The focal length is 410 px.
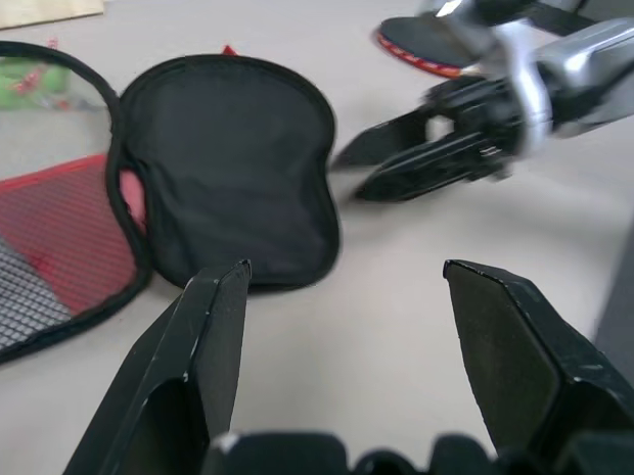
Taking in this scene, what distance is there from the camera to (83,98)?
331mm

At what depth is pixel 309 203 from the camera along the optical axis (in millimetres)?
266

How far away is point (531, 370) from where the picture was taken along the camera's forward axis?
6.6 centimetres

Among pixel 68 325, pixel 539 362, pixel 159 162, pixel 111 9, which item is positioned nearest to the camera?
pixel 539 362

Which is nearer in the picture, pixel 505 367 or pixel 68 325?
pixel 505 367

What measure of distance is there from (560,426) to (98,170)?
0.29m

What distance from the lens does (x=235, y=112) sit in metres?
0.33

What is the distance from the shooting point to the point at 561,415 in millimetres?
61

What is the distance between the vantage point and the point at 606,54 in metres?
0.23

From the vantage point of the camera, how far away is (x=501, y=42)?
0.22 metres

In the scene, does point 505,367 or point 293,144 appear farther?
point 293,144

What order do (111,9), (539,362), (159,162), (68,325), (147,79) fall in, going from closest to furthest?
(539,362), (68,325), (159,162), (147,79), (111,9)

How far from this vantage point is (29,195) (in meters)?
0.25

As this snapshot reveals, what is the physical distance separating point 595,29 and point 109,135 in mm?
336

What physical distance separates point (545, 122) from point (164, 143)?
0.25 m

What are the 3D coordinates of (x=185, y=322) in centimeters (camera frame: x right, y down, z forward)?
(-2.2, 1.4, 6.8)

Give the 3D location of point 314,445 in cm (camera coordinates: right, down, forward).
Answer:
(0.0, 2.7, 5.1)

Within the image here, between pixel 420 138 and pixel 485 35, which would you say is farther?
pixel 420 138

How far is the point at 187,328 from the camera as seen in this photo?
67 millimetres

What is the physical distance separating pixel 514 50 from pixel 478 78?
0.107 feet

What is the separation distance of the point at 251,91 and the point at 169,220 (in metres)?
0.17

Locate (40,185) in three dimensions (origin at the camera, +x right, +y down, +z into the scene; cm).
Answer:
(-17.9, -3.4, 25.8)

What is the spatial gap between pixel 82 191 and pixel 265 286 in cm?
13.7
